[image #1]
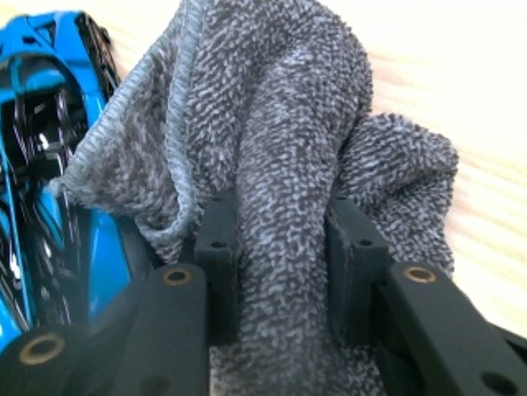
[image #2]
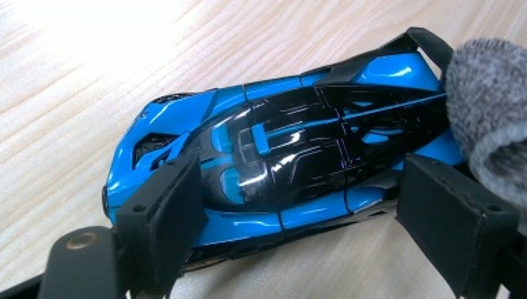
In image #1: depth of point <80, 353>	5.3 cm
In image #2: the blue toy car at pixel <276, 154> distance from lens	10.8 cm
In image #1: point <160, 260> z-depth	9.0 cm
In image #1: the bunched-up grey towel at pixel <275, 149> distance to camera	8.7 cm
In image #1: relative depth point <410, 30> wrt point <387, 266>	8.3 cm
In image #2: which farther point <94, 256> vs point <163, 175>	point <163, 175>
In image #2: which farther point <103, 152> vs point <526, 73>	point <103, 152>
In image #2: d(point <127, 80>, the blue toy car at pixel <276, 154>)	10.0 cm
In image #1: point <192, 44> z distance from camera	9.1 cm
